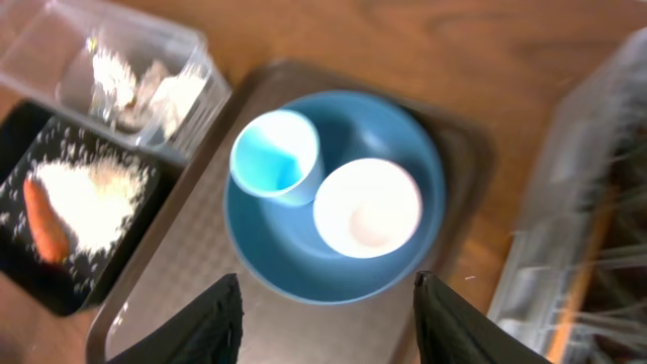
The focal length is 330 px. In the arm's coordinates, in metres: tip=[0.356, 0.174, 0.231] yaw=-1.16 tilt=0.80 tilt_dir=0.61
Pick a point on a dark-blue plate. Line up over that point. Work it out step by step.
Dark-blue plate: pixel (367, 127)
Going straight down, the gripper lands at: (371, 301)
Gap right in the image: about 0.006 m
Gap up in the image: about 0.171 m
Image right, in the arm's axes = (cos(yaw), sin(yaw)) = (cos(-1.16), sin(-1.16)) = (0.399, -0.917)
Image up, in the arm's axes = (-sin(yaw), cos(yaw)) = (0.917, 0.399)
Move = gap right * image right + gap up * image up = 0.006 * (0.399, -0.917) + 0.171 * (0.917, 0.399) = (0.159, 0.063) m
Goal = tip + move = (0.356, 0.174) + (0.159, 0.063) = (0.515, 0.237) m
Distance to move = sqrt(0.159^2 + 0.063^2) = 0.171 m
Lined up to begin with (within 0.02 m)? 0.171 >= 0.02, so no
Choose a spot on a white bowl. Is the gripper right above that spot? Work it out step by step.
White bowl: pixel (367, 200)
Going straight down, the gripper lands at: (371, 301)
Gap right in the image: about 0.006 m
Gap up in the image: about 0.076 m
Image right, in the arm's axes = (cos(yaw), sin(yaw)) = (cos(-1.16), sin(-1.16)) = (0.399, -0.917)
Image up, in the arm's axes = (-sin(yaw), cos(yaw)) = (0.917, 0.399)
Move = gap right * image right + gap up * image up = 0.006 * (0.399, -0.917) + 0.076 * (0.917, 0.399) = (0.072, 0.025) m
Goal = tip + move = (0.356, 0.174) + (0.072, 0.025) = (0.428, 0.199) m
Distance to move = sqrt(0.072^2 + 0.025^2) = 0.076 m
Lined up (within 0.02 m)? 0.076 >= 0.02, so no
